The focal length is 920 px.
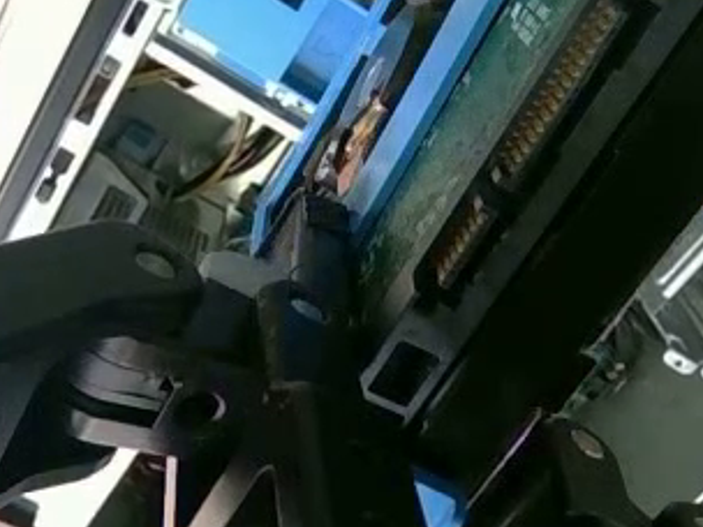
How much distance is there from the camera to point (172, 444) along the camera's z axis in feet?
0.352

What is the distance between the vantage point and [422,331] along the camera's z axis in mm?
121

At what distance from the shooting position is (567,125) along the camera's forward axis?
0.111 metres

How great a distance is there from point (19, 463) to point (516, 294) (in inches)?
2.46

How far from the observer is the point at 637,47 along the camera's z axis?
10.7 centimetres

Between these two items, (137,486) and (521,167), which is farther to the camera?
(137,486)

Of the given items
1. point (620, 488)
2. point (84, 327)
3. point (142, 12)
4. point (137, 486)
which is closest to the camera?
point (84, 327)

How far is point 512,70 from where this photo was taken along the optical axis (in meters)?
0.125

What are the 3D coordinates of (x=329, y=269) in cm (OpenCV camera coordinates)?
(-0.3, 0.1, 13.9)

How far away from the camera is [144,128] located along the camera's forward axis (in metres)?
0.497

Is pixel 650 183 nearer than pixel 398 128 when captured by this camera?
Yes

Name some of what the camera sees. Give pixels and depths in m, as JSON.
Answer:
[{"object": "disk", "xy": [526, 137], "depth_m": 0.115}]

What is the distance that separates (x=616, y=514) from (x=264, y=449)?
0.153 ft

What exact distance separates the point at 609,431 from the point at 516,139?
0.462m

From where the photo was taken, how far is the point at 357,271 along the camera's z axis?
0.144 m

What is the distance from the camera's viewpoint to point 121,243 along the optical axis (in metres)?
0.109

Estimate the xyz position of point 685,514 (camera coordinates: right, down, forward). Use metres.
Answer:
(0.044, 0.033, 0.119)
